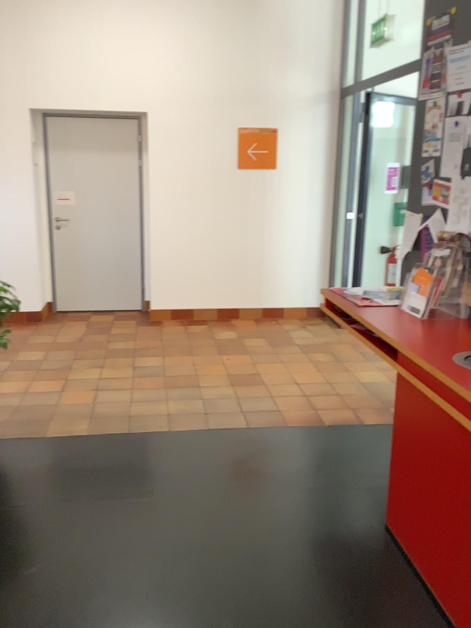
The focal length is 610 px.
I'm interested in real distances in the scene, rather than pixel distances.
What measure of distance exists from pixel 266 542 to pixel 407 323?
117cm

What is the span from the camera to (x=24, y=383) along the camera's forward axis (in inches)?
173

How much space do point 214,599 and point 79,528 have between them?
75 cm

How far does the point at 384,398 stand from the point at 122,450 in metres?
1.93

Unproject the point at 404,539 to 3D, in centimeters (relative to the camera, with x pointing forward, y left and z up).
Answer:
(258, -70, -94)

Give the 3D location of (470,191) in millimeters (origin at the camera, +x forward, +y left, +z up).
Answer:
(2953, -1137, 595)

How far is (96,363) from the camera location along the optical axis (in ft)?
16.0

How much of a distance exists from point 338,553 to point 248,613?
53cm

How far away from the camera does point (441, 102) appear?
310 centimetres

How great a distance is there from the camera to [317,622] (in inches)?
87.5

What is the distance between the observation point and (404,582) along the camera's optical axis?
2433 mm

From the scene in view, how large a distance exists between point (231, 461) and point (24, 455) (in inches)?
44.9

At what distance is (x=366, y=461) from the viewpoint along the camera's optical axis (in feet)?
11.1

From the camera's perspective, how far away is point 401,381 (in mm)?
2623

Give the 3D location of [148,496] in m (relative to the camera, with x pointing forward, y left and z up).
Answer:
(3.00, 0.43, -0.89)

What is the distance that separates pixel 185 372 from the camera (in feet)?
15.7

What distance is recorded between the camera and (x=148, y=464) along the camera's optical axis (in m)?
3.32
